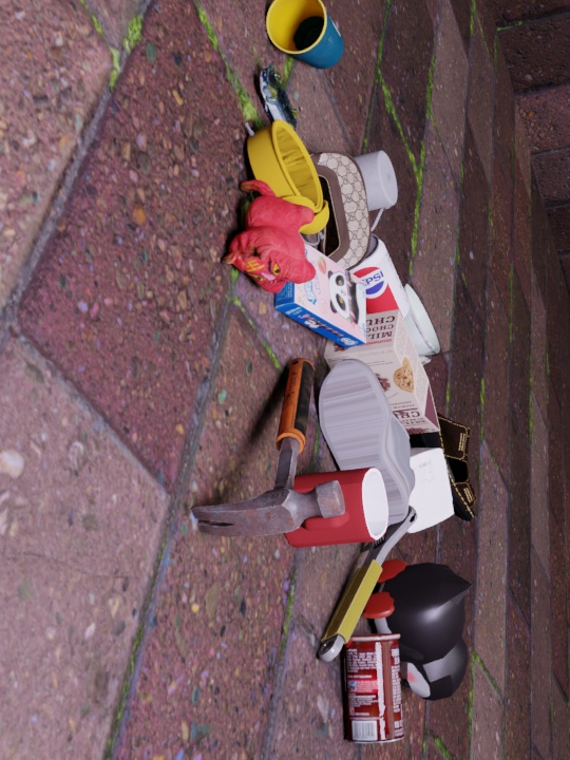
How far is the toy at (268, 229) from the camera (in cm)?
103.3
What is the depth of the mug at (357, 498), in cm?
106.9
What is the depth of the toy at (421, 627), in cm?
129.7
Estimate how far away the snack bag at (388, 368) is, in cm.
132.1
